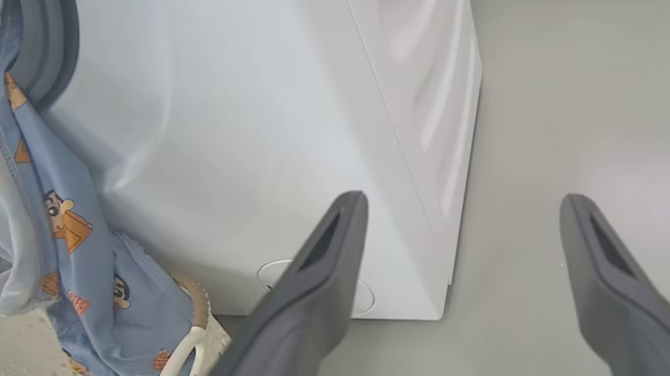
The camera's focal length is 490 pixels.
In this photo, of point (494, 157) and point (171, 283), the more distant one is point (494, 157).
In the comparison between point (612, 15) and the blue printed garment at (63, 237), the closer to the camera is the blue printed garment at (63, 237).
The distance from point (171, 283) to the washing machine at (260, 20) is 0.271 m.
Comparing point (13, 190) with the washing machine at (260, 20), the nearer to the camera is the washing machine at (260, 20).
